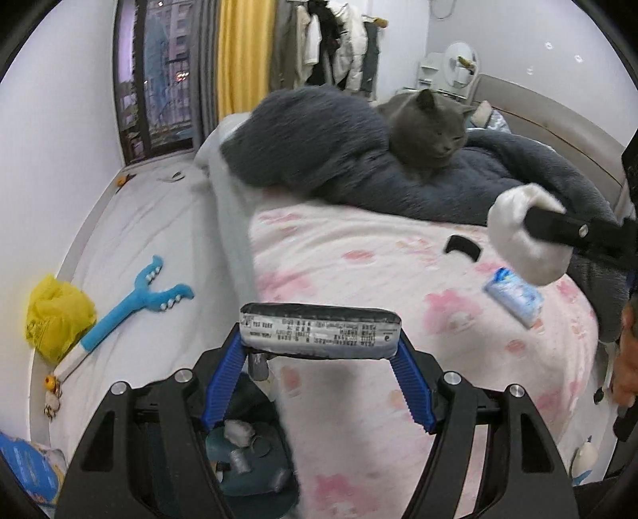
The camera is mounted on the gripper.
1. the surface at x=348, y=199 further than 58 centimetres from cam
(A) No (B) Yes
(A) No
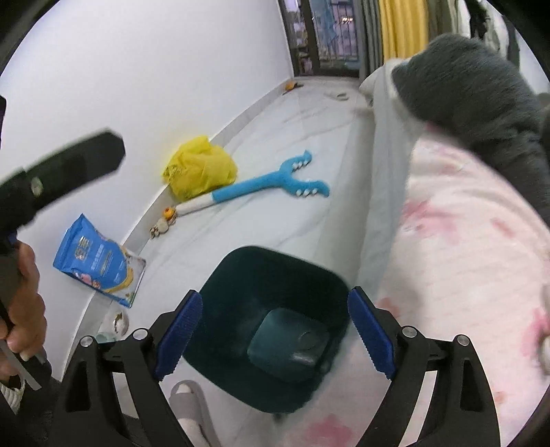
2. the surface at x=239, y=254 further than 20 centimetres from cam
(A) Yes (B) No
(A) Yes
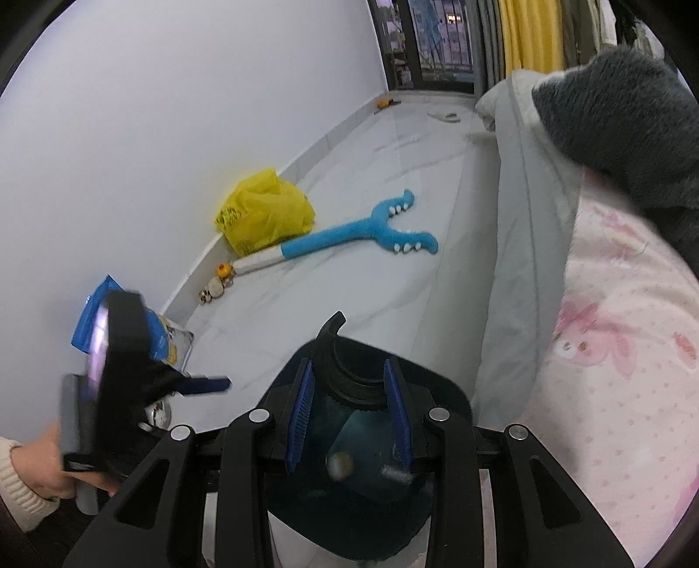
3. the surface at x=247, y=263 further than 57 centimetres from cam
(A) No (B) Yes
(B) Yes
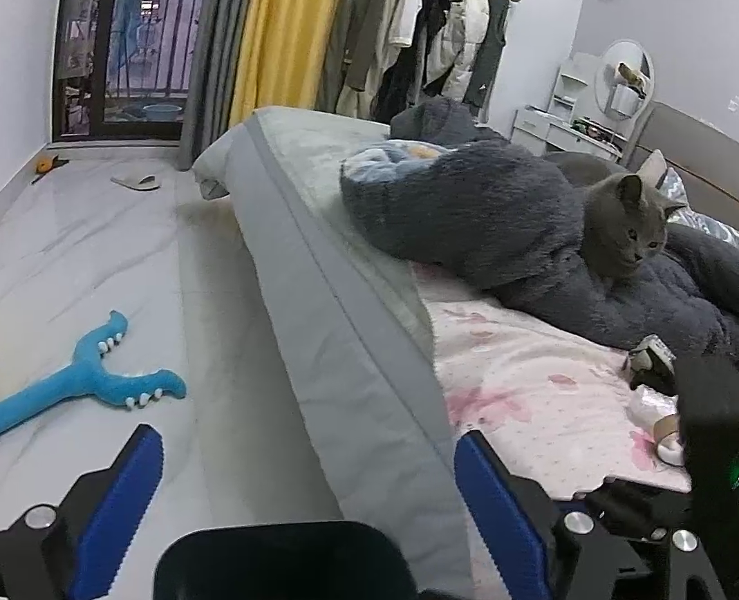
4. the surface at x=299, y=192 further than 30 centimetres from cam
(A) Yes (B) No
(A) Yes
